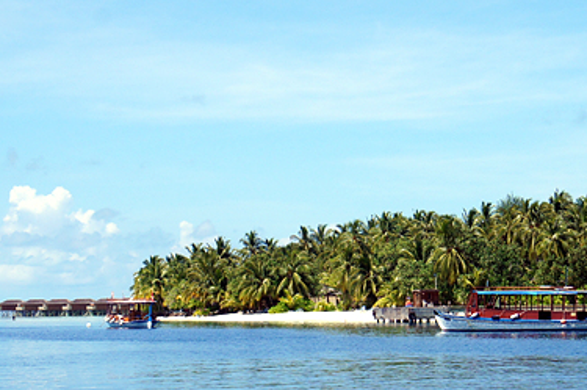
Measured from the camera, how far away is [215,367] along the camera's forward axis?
70.3m

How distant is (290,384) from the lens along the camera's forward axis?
2134 inches

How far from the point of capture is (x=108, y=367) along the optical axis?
7347 cm

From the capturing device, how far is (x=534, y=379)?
54.2 m

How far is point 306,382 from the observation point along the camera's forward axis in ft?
181

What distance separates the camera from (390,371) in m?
62.5

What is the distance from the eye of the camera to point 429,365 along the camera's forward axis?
6765 cm
